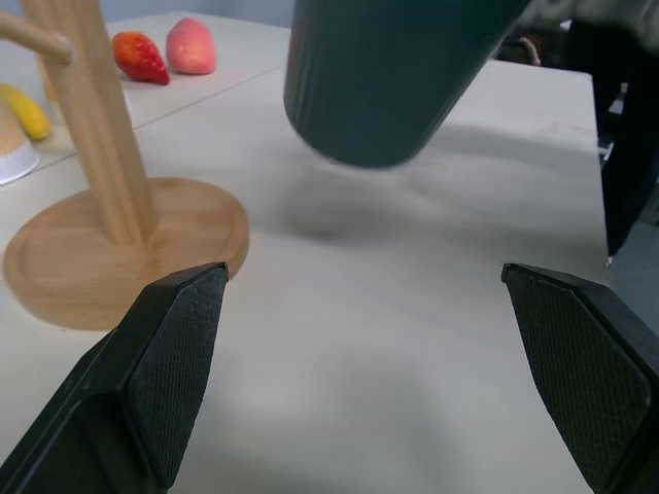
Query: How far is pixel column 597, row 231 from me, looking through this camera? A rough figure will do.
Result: 278 mm
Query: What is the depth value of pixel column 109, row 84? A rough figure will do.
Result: 176 mm
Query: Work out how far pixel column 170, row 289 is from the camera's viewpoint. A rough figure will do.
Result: 77 mm
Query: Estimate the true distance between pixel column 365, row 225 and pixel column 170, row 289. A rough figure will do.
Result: 199 mm
